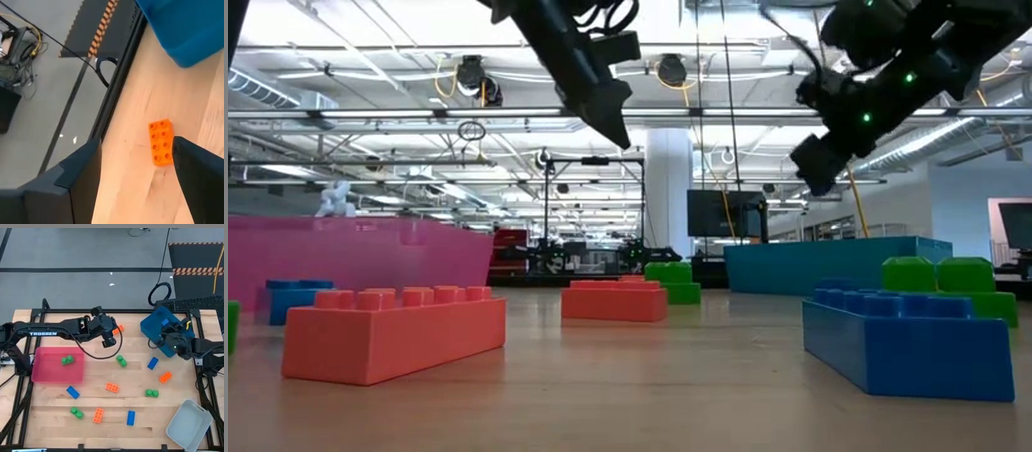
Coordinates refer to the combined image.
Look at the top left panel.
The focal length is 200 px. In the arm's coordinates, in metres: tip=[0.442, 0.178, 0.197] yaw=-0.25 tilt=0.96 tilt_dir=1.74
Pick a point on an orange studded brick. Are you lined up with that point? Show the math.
Orange studded brick: at (162, 142)
Where the gripper would land, going straight down: (203, 191)
Offset right in the image ≈ -0.040 m
Offset up in the image ≈ 0.067 m
Image right, in the arm's axes = (cos(yaw), sin(yaw)) = (cos(-0.25), sin(-0.25)) = (0.969, -0.247)
Image up, in the arm's axes = (-sin(yaw), cos(yaw)) = (0.247, 0.969)
Move = offset right × image right + offset up × image up = -0.040 × (0.969, -0.247) + 0.067 × (0.247, 0.969) = (-0.022, 0.075) m
Target = tip + move = (0.442, 0.178) + (-0.022, 0.075) = (0.420, 0.253) m
Length of the move = √((-0.022)² + 0.075²) = 0.078 m
Lined up (within 0.02 m)? 0.078 ≥ 0.02, so no
